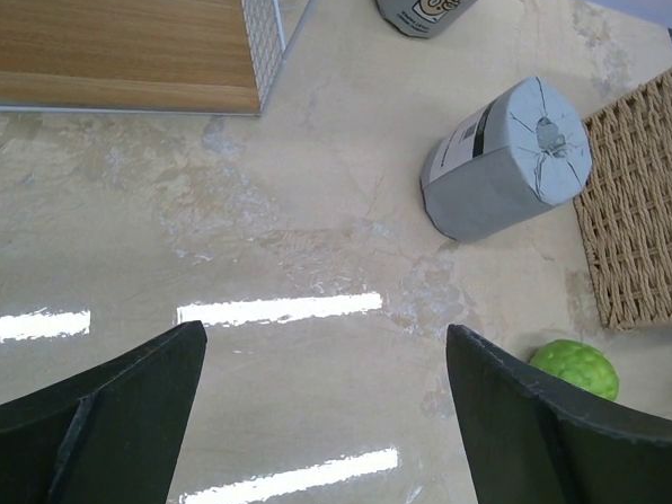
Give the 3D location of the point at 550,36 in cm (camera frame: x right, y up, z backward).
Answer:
(29.0, 29.0, -58.5)

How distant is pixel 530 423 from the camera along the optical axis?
0.264ft

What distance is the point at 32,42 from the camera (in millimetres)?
310

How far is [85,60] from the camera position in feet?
1.052

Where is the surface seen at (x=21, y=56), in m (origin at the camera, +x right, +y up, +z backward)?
(-0.214, 0.133, -0.305)

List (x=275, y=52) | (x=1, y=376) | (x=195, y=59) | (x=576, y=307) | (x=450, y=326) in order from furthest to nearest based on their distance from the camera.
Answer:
(x=576, y=307)
(x=195, y=59)
(x=275, y=52)
(x=1, y=376)
(x=450, y=326)

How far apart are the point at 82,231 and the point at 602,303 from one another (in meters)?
0.514

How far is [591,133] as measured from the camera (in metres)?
0.495

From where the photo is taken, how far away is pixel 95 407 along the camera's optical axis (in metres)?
0.084

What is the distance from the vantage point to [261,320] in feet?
1.105

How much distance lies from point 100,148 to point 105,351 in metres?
0.145

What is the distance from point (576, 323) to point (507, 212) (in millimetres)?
197

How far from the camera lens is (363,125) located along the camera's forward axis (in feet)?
1.384

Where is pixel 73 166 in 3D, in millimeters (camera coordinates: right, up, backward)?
(-184, 60, -312)

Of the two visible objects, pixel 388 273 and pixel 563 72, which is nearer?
pixel 388 273

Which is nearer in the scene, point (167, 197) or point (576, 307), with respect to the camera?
point (167, 197)

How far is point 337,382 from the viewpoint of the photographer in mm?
349

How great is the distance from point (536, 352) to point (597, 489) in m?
0.418

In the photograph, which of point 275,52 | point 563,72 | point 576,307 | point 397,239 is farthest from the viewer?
point 563,72

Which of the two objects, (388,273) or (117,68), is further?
(388,273)

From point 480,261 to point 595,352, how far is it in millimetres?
132

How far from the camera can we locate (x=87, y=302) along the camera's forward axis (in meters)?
0.295

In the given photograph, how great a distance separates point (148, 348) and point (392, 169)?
0.341 meters
